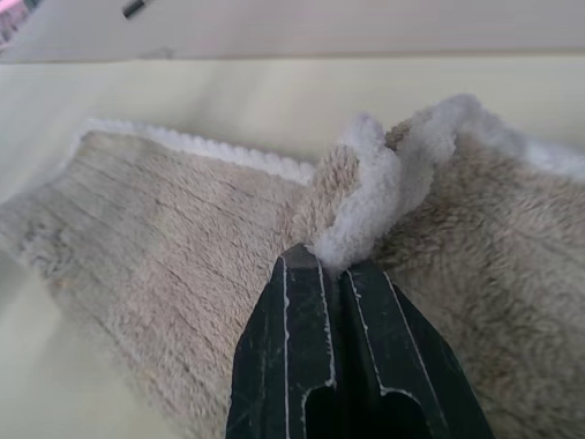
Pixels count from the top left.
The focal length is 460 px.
depth to the spot at pixel (319, 315): 69 mm
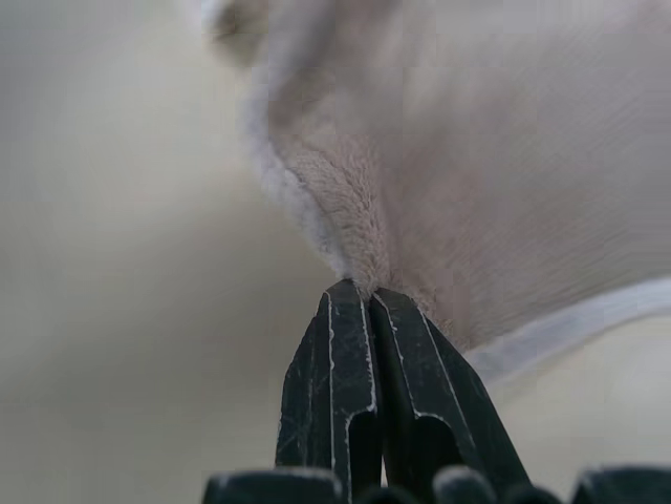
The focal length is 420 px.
depth to the spot at pixel (375, 349): 72 mm
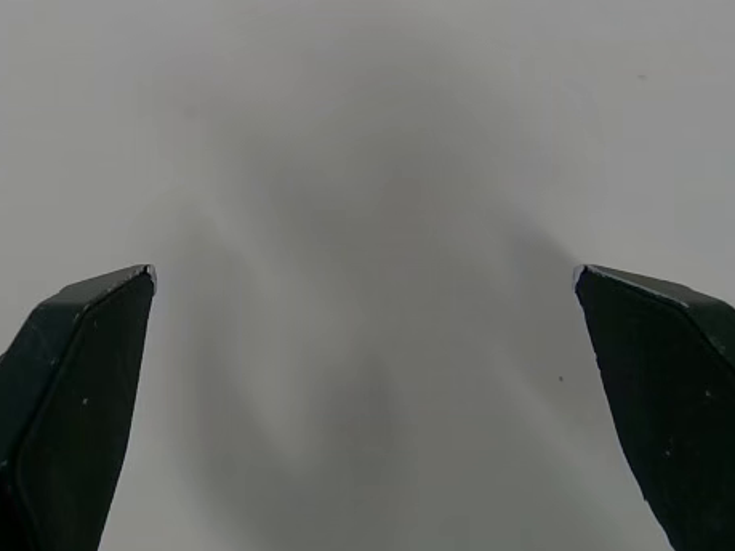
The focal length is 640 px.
depth to the spot at pixel (455, 250): 139 mm
